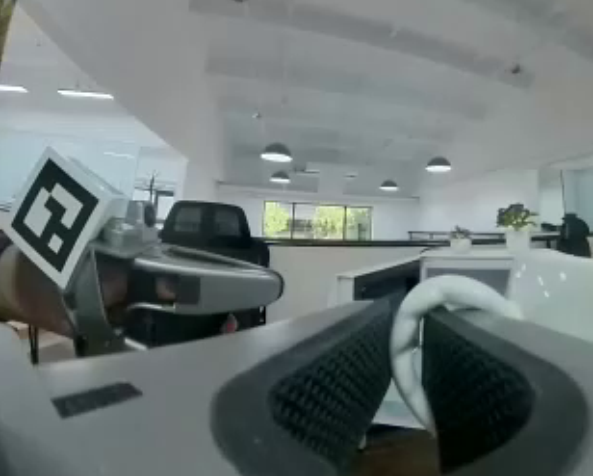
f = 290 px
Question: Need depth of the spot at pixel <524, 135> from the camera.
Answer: Maybe 355 cm.

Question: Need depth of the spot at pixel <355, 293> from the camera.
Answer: Maybe 48 cm.

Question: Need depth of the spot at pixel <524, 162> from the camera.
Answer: Maybe 364 cm.

